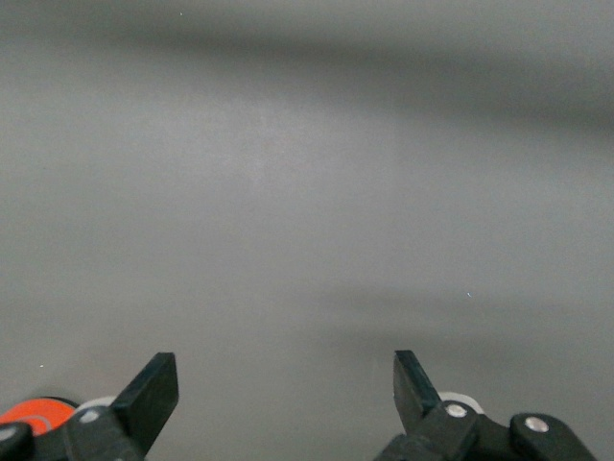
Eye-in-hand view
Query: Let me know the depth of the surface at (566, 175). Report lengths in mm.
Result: It's about 567 mm away.
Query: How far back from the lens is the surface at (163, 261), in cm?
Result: Roughly 60.9 cm.
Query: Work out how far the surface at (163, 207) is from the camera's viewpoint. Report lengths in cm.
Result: About 60.0 cm from the camera.
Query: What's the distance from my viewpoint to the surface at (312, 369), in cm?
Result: About 61.3 cm from the camera.
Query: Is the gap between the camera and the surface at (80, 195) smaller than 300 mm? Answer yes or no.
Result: no
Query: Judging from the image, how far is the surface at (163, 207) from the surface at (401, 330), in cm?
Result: Somewhere around 43.3 cm.
